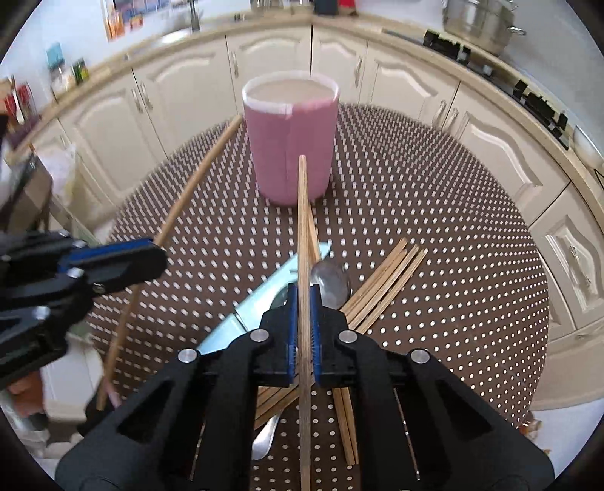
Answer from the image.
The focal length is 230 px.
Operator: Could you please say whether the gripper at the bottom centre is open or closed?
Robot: It's closed on a chopstick.
Operator: Distance of the pink holder at <290, 147> from the lens (inches)?
Robot: Around 6.9 inches.
Operator: So how far away from us is pixel <454, 251> in this picture (inches)?
Robot: Around 8.2 inches.
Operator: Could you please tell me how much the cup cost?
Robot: I'm sorry, but the cup's price can't be told from the photo.
Operator: whats closer to the camera the point at <260, 298> or the polka-dot tabletop at <434, 211>
Robot: The point at <260, 298>.
Operator: What's the depth to pixel <386, 77> (inches)?
Robot: Around 26.2 inches.
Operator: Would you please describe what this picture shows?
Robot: A black gripper holds a wooden chopstick above a round table with a brown and white dotted covering, where there are a pink cup, more chopsticks, spoons and a light blue object, with another robot arm at the left and kitchen cabinets behind.
